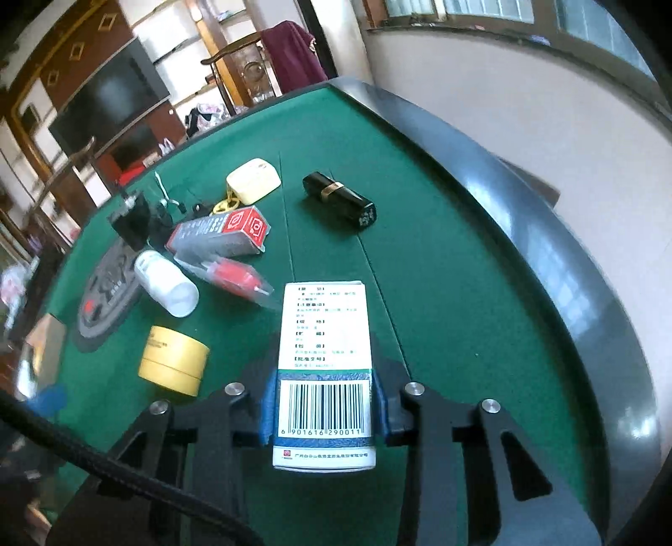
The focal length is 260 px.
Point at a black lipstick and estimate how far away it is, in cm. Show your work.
Position in the image: (339, 200)
Endpoints: (332, 209), (348, 187)
Size in the image = sqrt((348 - 332)^2 + (209 - 187)^2) = 27 px
Physical size ≈ 2.0 cm
Distance from the camera = focal length * physical size / size in the image = 260 * 2.0 / 27 = 19.3 cm
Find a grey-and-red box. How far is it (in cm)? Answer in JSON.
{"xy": [219, 234], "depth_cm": 18.1}
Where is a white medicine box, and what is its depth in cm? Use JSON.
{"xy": [324, 357], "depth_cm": 9.5}
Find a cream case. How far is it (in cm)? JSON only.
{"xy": [253, 177], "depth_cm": 22.8}
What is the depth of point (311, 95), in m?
0.43
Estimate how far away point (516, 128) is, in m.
0.63
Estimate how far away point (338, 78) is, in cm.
45.9
